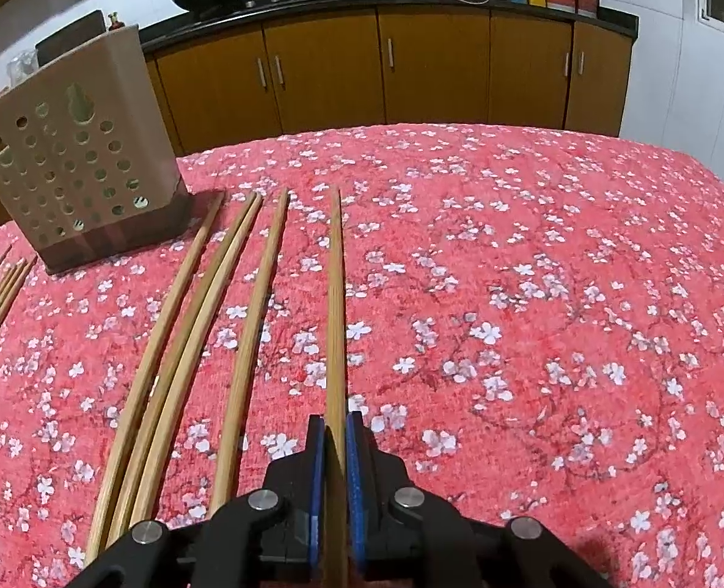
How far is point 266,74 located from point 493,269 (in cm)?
123.0

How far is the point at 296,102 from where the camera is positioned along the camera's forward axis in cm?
118.9

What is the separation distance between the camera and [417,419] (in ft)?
0.418

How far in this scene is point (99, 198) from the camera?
193 millimetres

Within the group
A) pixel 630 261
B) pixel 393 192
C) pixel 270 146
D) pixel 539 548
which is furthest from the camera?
pixel 270 146

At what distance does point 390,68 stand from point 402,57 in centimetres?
6.1

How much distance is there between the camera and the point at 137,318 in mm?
173

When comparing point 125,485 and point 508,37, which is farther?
point 508,37

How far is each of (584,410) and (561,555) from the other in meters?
0.083

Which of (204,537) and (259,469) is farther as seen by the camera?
(259,469)

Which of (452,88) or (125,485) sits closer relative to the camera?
(125,485)

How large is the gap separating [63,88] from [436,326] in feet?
0.762

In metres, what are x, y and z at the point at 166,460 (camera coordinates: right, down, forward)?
(-0.074, 0.062, 0.119)

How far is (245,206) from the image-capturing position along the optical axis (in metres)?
0.235

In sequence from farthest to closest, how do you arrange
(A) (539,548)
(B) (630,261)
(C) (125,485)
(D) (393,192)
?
1. (D) (393,192)
2. (B) (630,261)
3. (C) (125,485)
4. (A) (539,548)

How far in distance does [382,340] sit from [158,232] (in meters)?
0.170

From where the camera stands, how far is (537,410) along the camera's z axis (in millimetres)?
126

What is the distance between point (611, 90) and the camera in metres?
1.228

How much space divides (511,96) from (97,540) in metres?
1.615

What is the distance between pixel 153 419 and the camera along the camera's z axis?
12.9 cm

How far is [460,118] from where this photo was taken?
1314 mm

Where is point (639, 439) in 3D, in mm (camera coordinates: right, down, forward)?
(111, 53, 110)

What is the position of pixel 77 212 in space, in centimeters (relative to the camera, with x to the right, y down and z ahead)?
(-18.6, -6.0, 19.4)
